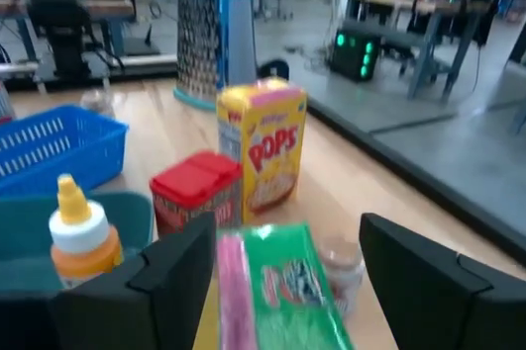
Estimate how much forward motion is left before the fingertips draw level with the yellow box at (263, 144). No need to be exact. Don't use digits.
Eighteen centimetres
Give me the side offset to the yellow box at (263, 144), measured from the fingertips. No need to be exact. Don't use digits.
One centimetre left
